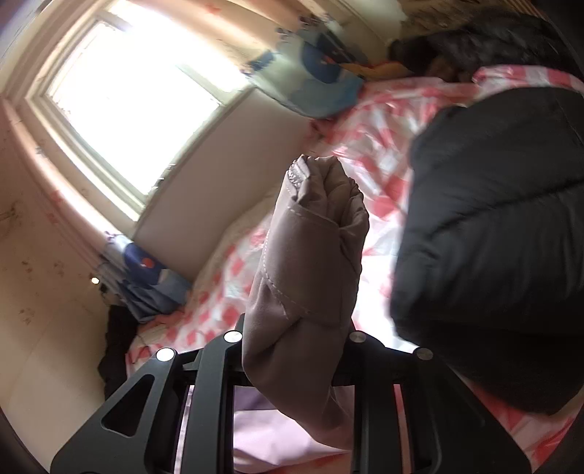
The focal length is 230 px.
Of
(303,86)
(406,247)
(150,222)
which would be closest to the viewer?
(406,247)

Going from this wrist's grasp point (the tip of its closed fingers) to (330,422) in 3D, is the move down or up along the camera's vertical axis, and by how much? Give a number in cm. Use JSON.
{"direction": "down", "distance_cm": 4.8}

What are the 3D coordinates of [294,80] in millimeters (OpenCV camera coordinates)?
(12, -625, 739)

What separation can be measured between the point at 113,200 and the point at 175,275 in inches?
19.62

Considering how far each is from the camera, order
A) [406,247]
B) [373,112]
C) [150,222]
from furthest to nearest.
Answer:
[150,222], [373,112], [406,247]

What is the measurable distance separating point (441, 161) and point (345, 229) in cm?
20.4

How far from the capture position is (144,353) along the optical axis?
0.71m

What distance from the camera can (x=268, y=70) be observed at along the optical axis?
0.70 meters

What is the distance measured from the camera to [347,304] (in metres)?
0.08

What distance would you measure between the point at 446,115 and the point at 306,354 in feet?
1.22

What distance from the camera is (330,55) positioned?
71.9 cm

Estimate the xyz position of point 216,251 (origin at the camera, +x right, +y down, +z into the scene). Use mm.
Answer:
(-308, 58, 894)

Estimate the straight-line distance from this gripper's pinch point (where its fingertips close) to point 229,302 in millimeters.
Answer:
546

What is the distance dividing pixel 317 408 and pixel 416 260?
142mm

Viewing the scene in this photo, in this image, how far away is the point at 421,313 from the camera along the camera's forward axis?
147 millimetres

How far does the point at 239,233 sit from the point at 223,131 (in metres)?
0.44

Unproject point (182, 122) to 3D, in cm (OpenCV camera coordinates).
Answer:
(-53.9, -56.8, 92.1)

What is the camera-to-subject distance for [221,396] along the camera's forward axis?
50 mm

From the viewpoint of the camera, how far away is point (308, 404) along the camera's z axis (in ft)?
0.22

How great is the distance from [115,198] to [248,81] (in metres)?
0.84

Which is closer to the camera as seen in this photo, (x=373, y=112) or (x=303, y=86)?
(x=373, y=112)

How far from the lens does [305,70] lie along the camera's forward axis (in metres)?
0.73

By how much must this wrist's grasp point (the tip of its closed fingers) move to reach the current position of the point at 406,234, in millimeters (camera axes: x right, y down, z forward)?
(110, -39, 67)

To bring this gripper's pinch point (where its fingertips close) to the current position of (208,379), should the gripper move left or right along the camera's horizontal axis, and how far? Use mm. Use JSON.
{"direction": "left", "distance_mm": 27}

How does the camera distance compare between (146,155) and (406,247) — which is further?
(146,155)

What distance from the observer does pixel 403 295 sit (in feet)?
0.53

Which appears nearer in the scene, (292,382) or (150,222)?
(292,382)
